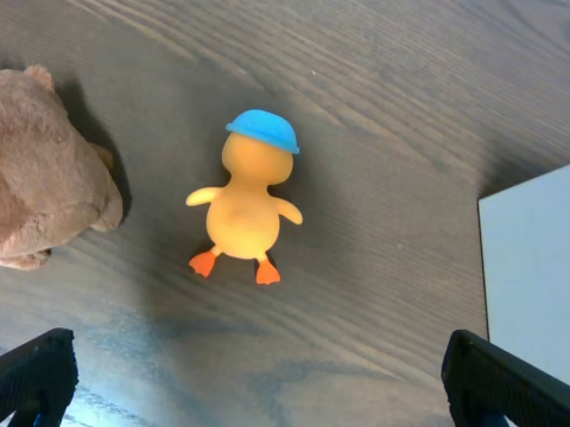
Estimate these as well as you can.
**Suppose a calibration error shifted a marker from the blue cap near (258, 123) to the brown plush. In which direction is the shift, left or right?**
left

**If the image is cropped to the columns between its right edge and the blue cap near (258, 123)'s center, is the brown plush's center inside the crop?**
no

